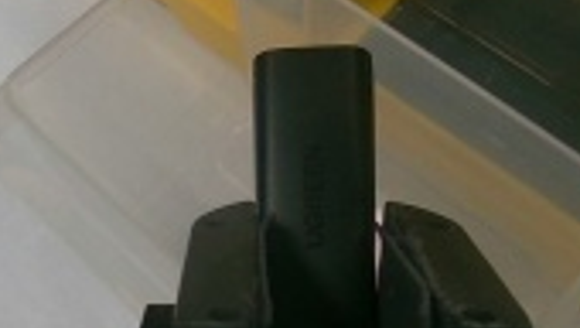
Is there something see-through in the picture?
Yes, there is a clear plastic container in the background.
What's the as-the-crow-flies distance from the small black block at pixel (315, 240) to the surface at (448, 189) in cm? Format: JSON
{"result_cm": 8.8}
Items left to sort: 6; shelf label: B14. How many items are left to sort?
6 items
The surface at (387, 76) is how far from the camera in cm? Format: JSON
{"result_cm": 17.6}
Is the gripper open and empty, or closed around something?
Closed around something
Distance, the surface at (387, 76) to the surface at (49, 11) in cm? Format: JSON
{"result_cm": 18.3}
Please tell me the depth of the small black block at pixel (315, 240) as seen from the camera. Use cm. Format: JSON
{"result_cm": 10.3}
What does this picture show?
A gripper's dark fingers hold a small black rectangular object with rounded corners in front of a clear plastic container, with something yellow behind it.
